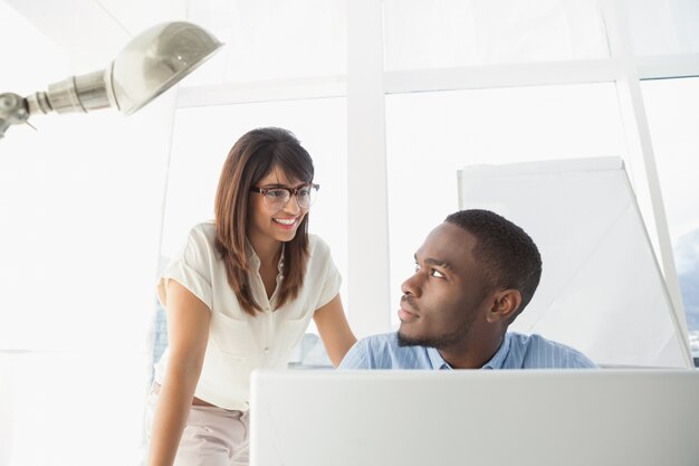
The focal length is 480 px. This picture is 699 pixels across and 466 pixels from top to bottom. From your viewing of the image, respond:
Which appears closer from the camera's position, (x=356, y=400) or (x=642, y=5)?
(x=356, y=400)

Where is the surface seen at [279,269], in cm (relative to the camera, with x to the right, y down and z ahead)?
(-18, 10, 126)

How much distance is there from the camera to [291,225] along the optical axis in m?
1.18

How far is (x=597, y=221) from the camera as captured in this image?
2.05 m

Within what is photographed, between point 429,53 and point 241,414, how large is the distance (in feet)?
6.57

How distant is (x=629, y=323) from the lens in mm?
1928

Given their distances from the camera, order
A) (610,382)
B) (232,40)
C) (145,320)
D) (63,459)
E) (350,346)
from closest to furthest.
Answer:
(610,382)
(350,346)
(63,459)
(145,320)
(232,40)

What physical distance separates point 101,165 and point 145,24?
0.82 meters

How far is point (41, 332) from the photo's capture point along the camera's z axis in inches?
61.4

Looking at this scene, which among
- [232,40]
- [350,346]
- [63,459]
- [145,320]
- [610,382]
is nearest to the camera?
[610,382]

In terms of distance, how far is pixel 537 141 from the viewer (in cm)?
231

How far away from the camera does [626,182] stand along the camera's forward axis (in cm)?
205

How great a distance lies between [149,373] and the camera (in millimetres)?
2219

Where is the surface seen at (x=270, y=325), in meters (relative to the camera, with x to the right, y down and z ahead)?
(-0.20, 0.23, 1.21)

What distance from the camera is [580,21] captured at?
2447 mm

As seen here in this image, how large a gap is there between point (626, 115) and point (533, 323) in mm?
1115

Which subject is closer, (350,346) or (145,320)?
(350,346)

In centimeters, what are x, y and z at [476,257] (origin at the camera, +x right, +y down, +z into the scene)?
(28, 5, 108)

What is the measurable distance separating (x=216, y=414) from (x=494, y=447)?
1020mm

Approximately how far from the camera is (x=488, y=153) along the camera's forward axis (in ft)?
7.63

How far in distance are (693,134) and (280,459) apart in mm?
2554

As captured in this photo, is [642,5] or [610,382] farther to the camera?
[642,5]

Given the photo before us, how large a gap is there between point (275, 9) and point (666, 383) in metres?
2.71
